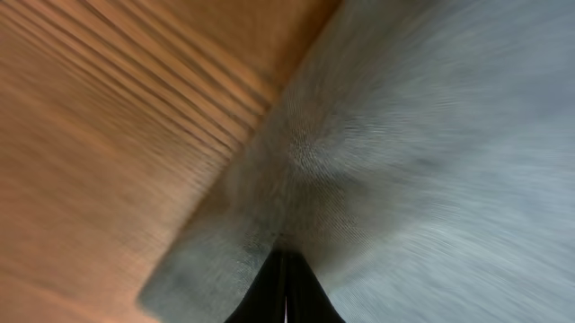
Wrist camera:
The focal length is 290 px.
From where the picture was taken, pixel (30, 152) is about 13.4 cm away.
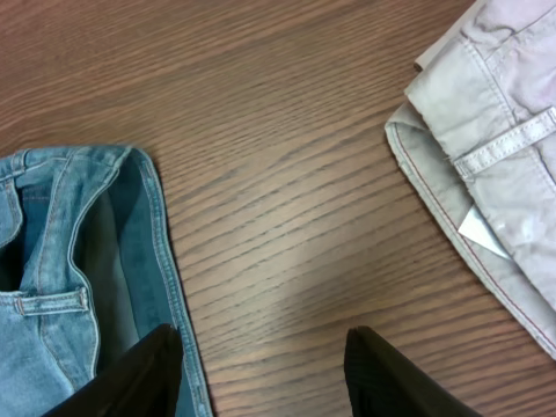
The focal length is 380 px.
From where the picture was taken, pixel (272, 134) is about 27.1 cm away.
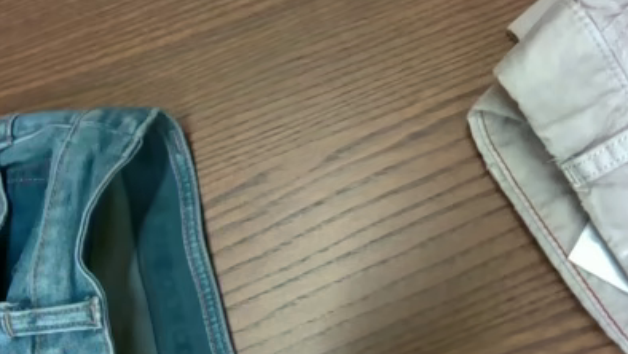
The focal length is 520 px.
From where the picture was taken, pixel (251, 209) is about 27.3 cm away.
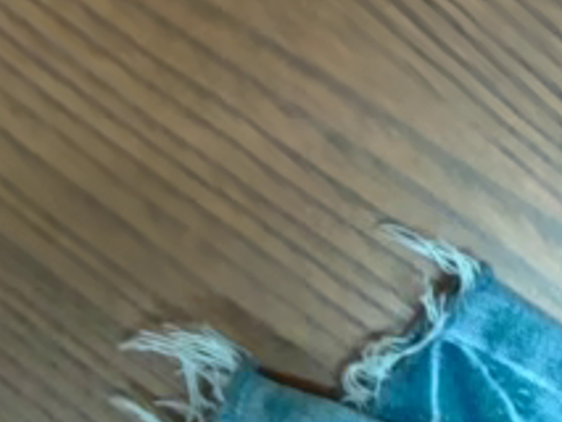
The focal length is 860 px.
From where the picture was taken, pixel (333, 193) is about 19.2 cm away.
